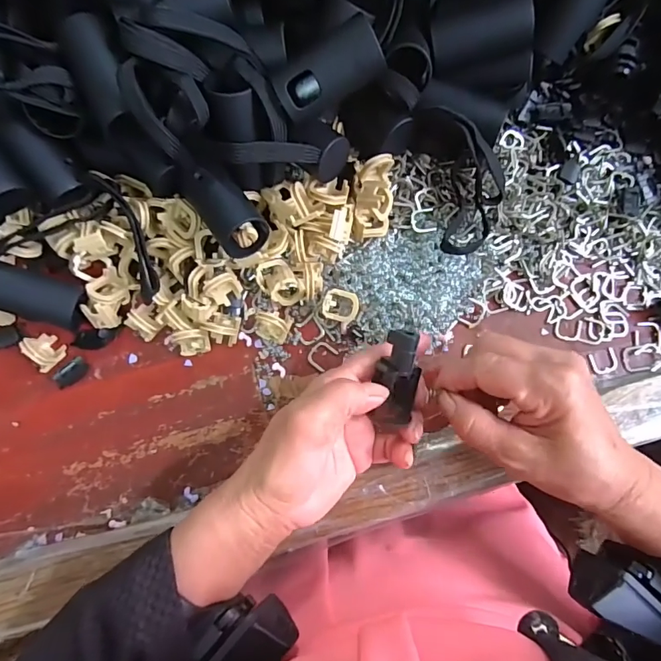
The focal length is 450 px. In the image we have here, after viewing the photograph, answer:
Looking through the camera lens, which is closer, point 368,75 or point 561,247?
point 368,75

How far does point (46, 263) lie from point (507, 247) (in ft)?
1.073

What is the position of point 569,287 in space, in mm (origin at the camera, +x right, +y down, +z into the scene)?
(178, -31, 324)

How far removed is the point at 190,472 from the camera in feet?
1.027

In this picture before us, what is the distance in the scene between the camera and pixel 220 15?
261mm

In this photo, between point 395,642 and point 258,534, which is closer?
point 395,642

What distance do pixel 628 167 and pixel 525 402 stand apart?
227 millimetres

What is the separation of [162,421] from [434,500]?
0.645ft

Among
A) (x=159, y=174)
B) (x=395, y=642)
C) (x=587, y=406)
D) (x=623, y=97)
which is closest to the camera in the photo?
(x=395, y=642)

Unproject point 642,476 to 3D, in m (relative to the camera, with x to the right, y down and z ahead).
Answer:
(0.156, 0.074, 0.210)

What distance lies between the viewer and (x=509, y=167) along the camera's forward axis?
12.92 inches

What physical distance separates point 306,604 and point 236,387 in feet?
0.489

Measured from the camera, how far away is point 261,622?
8.79 inches

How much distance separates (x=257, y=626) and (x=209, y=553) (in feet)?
0.154

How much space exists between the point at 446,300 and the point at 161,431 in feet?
0.721

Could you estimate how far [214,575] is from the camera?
0.216m

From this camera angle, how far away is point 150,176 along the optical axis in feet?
0.968

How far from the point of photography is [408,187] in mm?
328

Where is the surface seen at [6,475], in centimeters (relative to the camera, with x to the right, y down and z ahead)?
(-22.1, 10.1, 31.5)

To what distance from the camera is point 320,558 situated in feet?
1.001

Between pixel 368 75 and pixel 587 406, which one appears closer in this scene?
pixel 587 406

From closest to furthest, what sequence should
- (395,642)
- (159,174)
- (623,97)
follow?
(395,642) < (159,174) < (623,97)

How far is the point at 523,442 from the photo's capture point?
0.708ft
